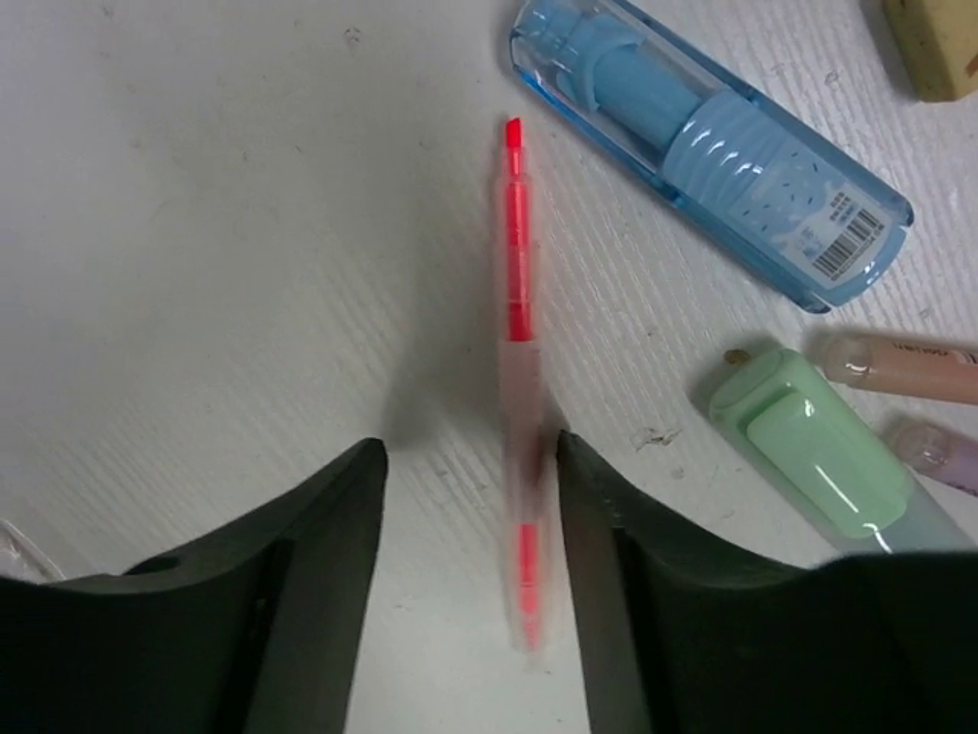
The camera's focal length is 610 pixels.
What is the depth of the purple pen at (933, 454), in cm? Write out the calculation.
Physical size ≈ 1.2 cm
Edge pixels: (925, 476), (945, 426)
Size in the image = √((945 - 925)² + (476 - 426)²) = 54 px
Depth = focal length × physical size / size in the image = 610 × 1.2 / 54 = 13.6 cm
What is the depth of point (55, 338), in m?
0.15
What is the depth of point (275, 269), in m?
0.14
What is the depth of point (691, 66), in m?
0.11
